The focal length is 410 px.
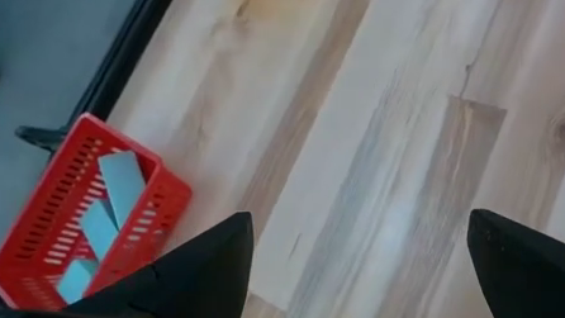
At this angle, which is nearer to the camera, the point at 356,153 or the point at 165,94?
the point at 356,153

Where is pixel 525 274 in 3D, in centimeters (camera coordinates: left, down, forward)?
(-4.8, 2.3, 7.6)

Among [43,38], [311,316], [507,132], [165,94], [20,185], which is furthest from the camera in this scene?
[43,38]

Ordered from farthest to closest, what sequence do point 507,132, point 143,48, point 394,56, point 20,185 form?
point 20,185, point 143,48, point 394,56, point 507,132

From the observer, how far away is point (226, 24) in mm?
406

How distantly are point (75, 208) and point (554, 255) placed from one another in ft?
1.278

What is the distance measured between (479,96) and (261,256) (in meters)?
0.193

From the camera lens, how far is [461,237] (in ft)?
0.813

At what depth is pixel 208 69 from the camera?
1.301ft

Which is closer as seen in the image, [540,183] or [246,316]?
[540,183]

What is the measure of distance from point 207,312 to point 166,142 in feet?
1.081

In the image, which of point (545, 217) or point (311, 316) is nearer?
point (545, 217)

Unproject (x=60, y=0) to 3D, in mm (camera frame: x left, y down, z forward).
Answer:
(1147, -823, 2233)

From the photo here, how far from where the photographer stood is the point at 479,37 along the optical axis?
28.2 centimetres

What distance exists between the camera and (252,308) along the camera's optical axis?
0.299m

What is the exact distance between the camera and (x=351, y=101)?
0.314 m

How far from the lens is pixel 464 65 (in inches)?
11.09

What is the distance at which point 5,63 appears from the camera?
2276 mm

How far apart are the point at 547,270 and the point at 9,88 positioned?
2.567 m

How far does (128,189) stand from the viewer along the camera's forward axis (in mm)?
355

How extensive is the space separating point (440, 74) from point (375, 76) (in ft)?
0.159

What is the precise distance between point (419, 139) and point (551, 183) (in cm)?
8.6

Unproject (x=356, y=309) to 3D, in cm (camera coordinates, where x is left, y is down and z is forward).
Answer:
(-4.9, 9.9, 26.5)
